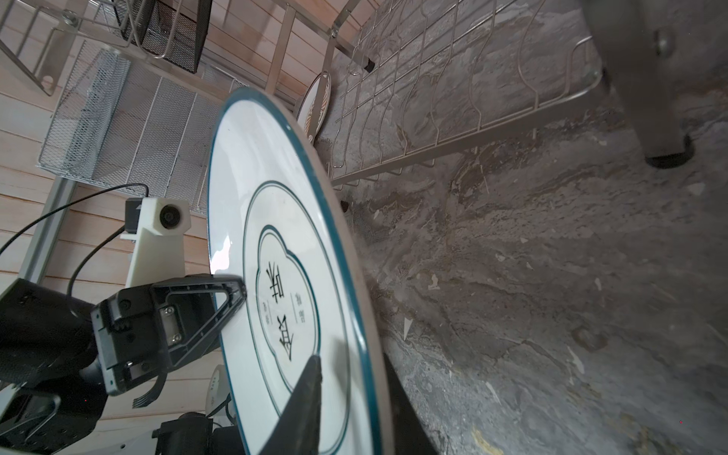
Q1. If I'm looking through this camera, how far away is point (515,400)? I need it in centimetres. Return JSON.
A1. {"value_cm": 16.2}

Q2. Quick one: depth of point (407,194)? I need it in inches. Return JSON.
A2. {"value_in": 11.2}

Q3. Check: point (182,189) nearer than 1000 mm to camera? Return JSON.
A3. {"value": true}

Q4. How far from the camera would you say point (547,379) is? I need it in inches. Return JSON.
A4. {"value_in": 6.0}

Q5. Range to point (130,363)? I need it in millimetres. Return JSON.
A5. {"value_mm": 189}

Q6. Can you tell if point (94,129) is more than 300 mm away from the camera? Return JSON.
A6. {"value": true}

